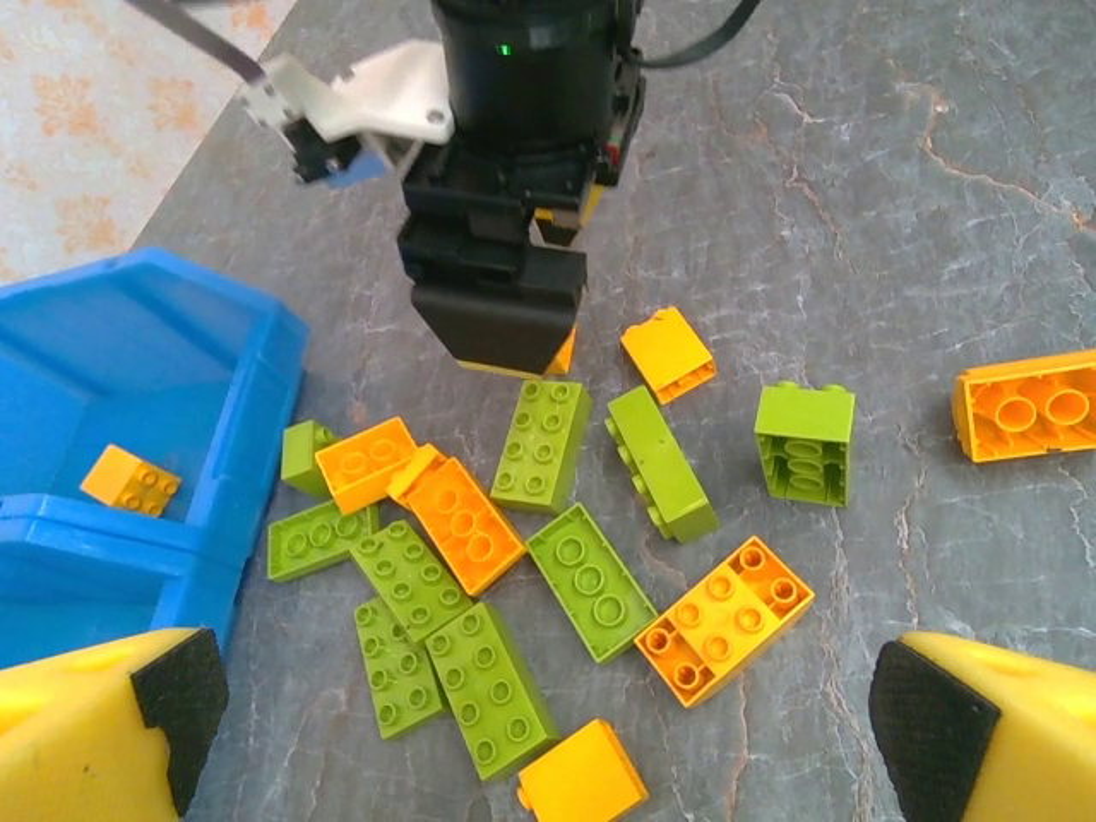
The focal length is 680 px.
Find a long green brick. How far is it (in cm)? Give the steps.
Pixel: (607, 607)
Edges: (549, 524), (631, 643)
Apparent size = √((631 - 549)² + (643 - 524)²) = 145 px
True size ≈ 6.4 cm
Depth = focal length · true size / apparent size = 680 · 6.4 / 145 = 30.0 cm
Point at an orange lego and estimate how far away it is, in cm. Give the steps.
Pixel: (721, 625)
Edges: (663, 676), (786, 568)
Apparent size = √((786 - 663)² + (676 - 568)²) = 164 px
True size ≈ 6.3 cm
Depth = focal length · true size / apparent size = 680 · 6.3 / 164 = 26.1 cm
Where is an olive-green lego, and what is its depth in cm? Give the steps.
Pixel: (500, 709)
Edges: (454, 620), (523, 762)
Apparent size = √((523 - 454)² + (762 - 620)²) = 158 px
True size ≈ 6.4 cm
Depth = focal length · true size / apparent size = 680 · 6.4 / 158 = 27.5 cm
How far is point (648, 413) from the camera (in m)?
0.294
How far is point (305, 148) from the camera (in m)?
0.253
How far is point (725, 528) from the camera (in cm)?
29.1
